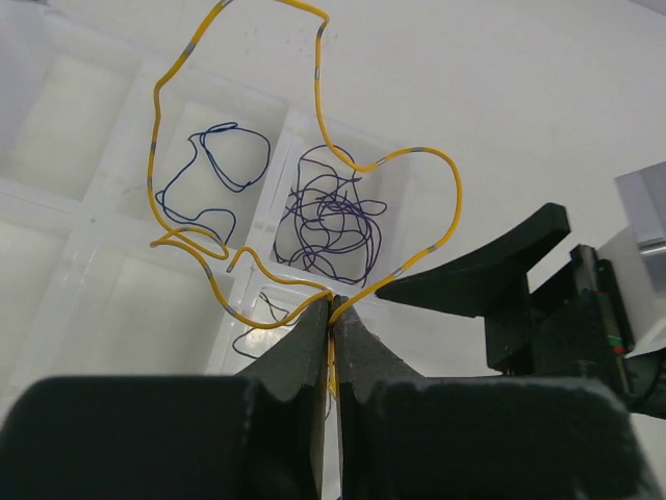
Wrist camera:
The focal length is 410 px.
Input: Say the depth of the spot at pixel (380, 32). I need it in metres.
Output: Around 0.484 metres.
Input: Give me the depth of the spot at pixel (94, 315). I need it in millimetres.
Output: Around 332 millimetres.
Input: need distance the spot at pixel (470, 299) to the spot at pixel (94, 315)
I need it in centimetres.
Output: Around 29.5 centimetres.
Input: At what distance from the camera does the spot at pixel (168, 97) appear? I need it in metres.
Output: Around 0.373 metres.
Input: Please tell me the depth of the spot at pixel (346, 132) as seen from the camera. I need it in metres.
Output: Around 0.418 metres.
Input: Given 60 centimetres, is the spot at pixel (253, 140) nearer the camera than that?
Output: Yes.
